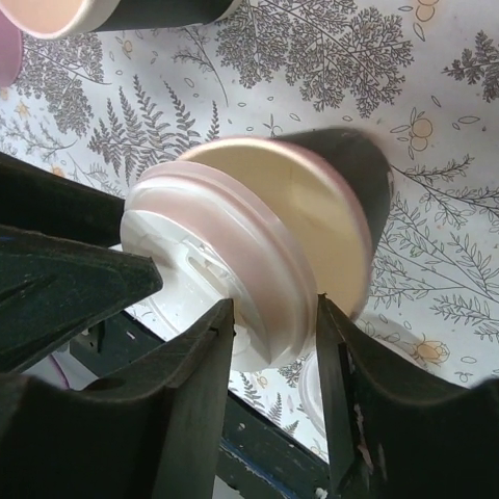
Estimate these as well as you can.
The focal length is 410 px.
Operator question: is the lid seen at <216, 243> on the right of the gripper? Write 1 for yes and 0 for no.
0
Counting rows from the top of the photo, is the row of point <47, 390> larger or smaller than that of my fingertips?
larger
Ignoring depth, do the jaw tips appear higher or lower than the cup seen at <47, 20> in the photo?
lower
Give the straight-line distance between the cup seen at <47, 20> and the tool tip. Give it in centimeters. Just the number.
15.2
